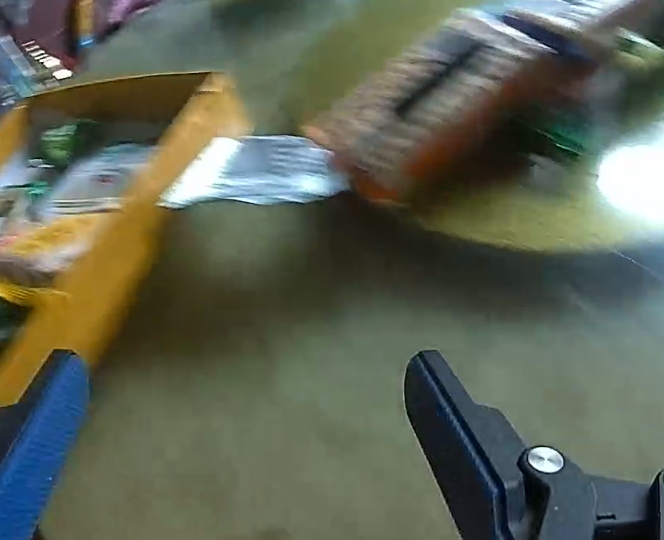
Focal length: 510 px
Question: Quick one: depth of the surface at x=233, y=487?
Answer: 196 mm

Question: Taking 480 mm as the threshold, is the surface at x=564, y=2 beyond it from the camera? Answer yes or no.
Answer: no

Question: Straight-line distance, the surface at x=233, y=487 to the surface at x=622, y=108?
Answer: 263 mm

